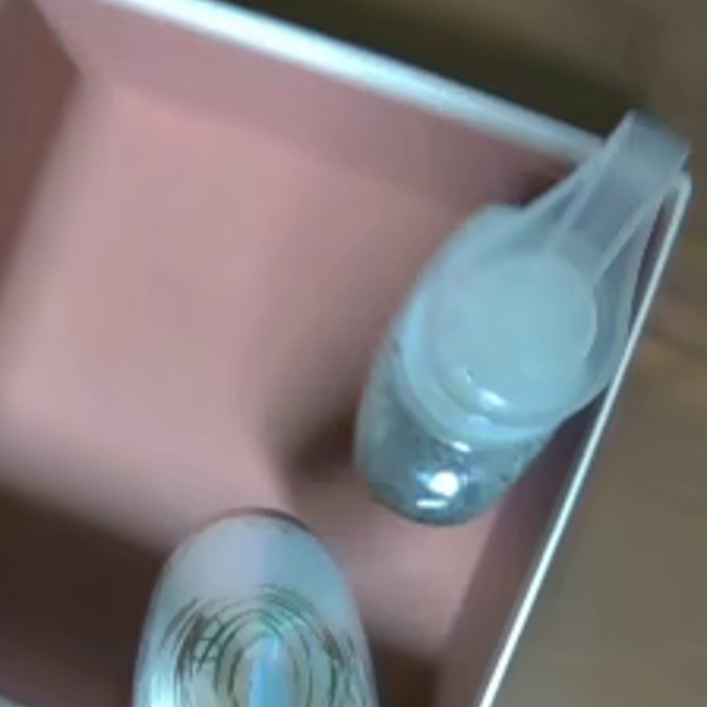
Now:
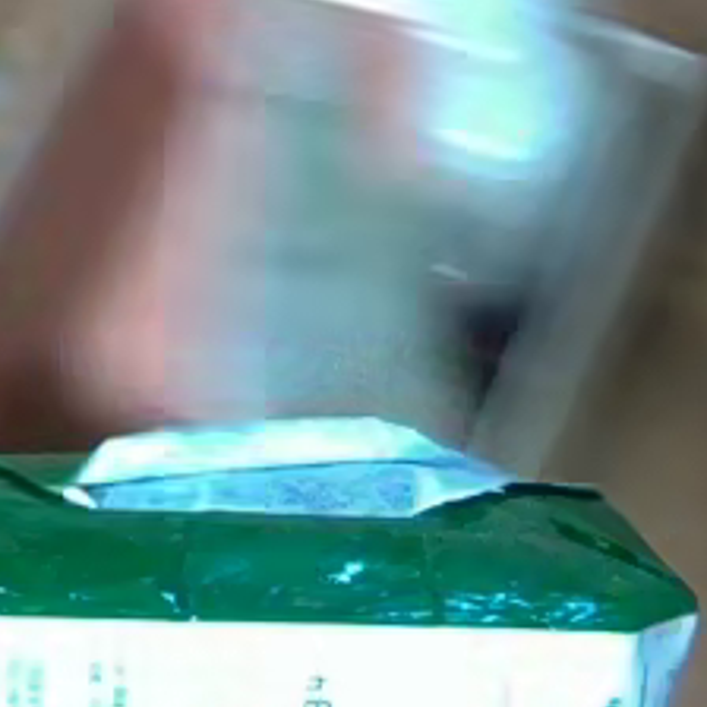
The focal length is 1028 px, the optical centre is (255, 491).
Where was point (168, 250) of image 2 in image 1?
[58, 275]
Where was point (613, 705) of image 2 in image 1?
moved
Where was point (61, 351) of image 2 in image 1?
out of view
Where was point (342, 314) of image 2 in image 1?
[267, 356]
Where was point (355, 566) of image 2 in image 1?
out of view
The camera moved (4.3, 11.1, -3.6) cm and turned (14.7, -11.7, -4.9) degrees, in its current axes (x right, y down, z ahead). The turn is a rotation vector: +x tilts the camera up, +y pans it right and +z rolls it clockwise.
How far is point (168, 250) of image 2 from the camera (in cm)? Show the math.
In image 1: (58, 275)
Lens distortion: small
Corrected for the turn = (58, 275) rotated by (-14.7, 11.7, 4.9) degrees = (280, 537)
Disparity in y = 537 - 250 = 287 px
Pixels from centre = 537 - 491 = 46 px
Depth = (focal length × move down - pixels from centre × move ahead) / disparity = (1028 × 11.1 - 46 × (-3.6)) / 287 = (11410.8 - (-165.6)) / 287 = 11576.4 / 287 = 40.3 cm
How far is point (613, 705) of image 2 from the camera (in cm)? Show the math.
In image 1: it moved, so can't triangulate
Estimated depth ≈ 6.0 cm
